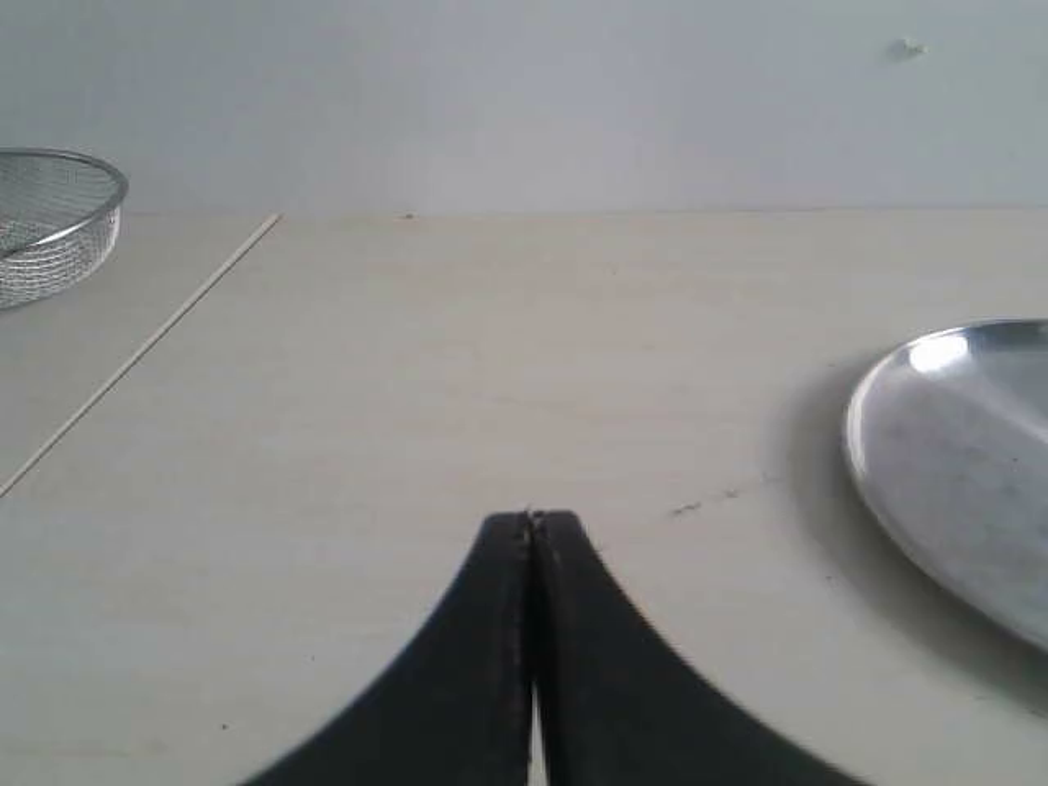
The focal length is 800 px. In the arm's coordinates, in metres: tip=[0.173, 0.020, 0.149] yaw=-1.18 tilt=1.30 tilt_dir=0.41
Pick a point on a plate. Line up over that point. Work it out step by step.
Plate: at (968, 459)
Spot straight below the gripper: below the picture
Offset right in the picture ≈ 0.206 m
Offset up in the picture ≈ 0.215 m
Picture right, in the arm's axes = (cos(yaw), sin(yaw)) = (cos(-1.18), sin(-1.18)) = (0.381, -0.925)
Picture up, in the arm's axes = (-sin(yaw), cos(yaw)) = (0.925, 0.381)
Move = offset right × picture right + offset up × picture up = 0.206 × (0.381, -0.925) + 0.215 × (0.925, 0.381) = (0.277, -0.109) m
New position = tip + move = (0.173, 0.020) + (0.277, -0.109) = (0.450, -0.089) m
Distance to move = √(0.277² + (-0.109)²) = 0.298 m
Already lined up (within 0.02 m)? 0.298 ≥ 0.02, so no
